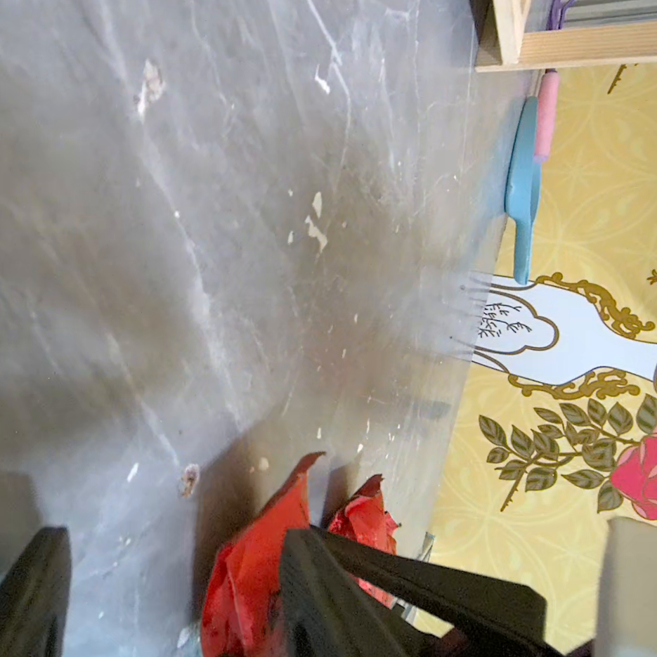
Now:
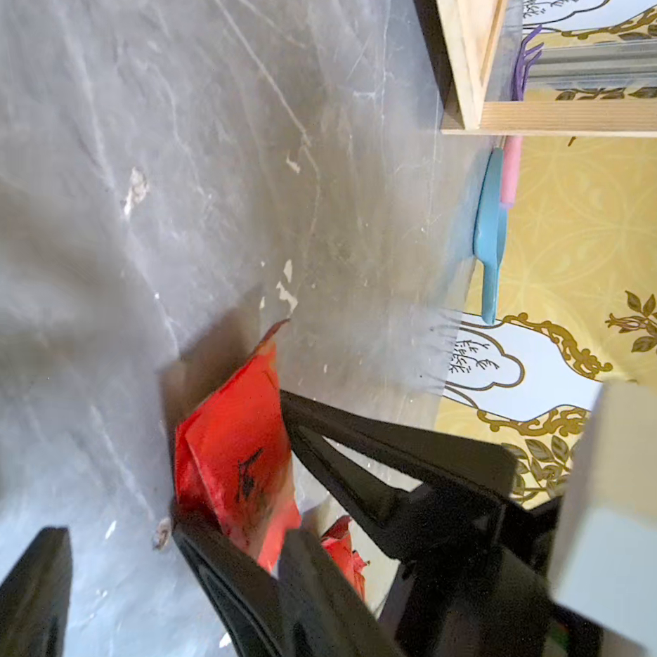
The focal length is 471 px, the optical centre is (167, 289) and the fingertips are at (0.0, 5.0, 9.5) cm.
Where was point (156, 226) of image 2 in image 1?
[174, 132]
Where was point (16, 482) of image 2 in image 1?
[25, 410]
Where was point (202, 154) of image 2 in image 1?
[223, 54]
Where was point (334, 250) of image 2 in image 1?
[365, 187]
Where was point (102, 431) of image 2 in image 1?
[120, 362]
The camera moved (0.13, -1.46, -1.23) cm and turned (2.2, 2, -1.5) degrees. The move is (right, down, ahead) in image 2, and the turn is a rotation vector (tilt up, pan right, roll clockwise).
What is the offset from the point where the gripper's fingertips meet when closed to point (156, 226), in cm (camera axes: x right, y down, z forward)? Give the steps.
Match in image 1: (174, 132)
Lens distortion: small
With the camera's turn undone = (174, 132) rotated by (-2.2, -2, 1.5) degrees = (161, 152)
Shift in y = 152 - 226 = -74 px
Pixels from centre = 152 - 289 = -137 px
Depth = (focal length * move down - pixels from centre * move ahead) / shift = (471 * (-1.46) - (-137) * (-1.23)) / (-74) = (-687.66 - 168.51) / (-74) = -856.17 / (-74) = 11.6 cm
Right of the camera: about -0.3 cm
Down from the camera: about -1.4 cm
From the fingertips = (right, down, depth) - fingertips = (-0.3, -1.4, 11.6) - (0.0, 5.0, 9.5) = (-0.3, -6.4, 2.1) cm
Would the fingertips close on that exact spot? no
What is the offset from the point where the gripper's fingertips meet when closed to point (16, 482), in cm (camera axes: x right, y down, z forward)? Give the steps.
Match in image 1: (25, 410)
Lens distortion: small, but non-square pixels can throw off triangulation
Estimated depth: about 10.4 cm
Right of the camera: about -3.3 cm
Down from the camera: about 4.0 cm
From the fingertips = (right, down, depth) - fingertips = (-3.3, 4.0, 10.4) - (0.0, 5.0, 9.5) = (-3.3, -1.0, 0.9) cm
Would the fingertips close on that exact spot? maybe
